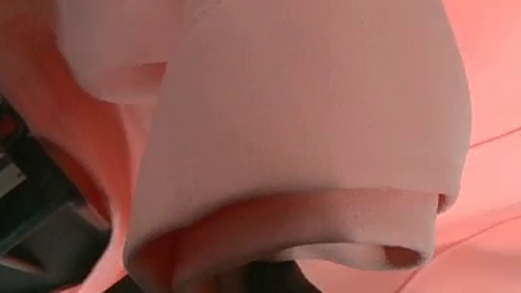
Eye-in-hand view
The side of the gripper that the skirt at (373, 60) is on is the right.
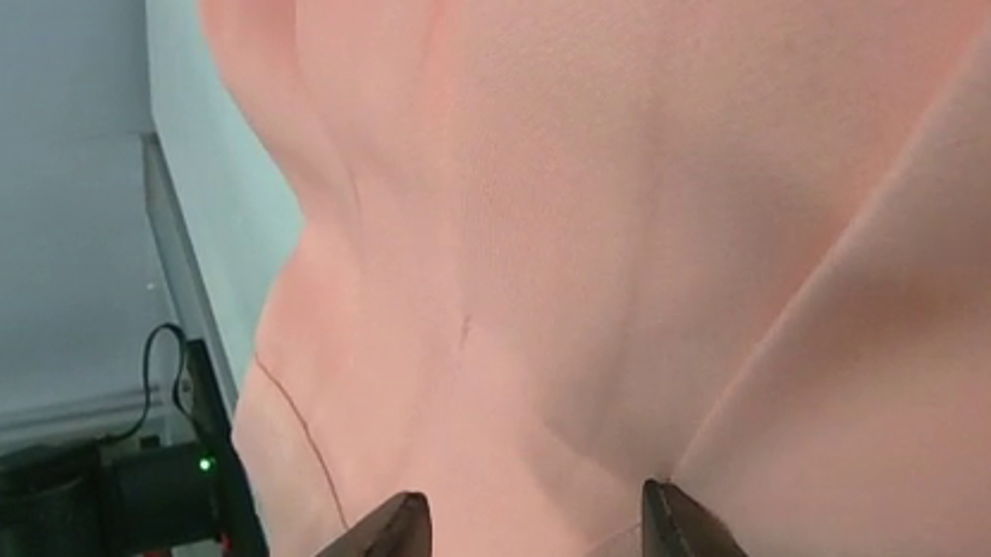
The side of the gripper that the skirt at (710, 142) is on is the right.
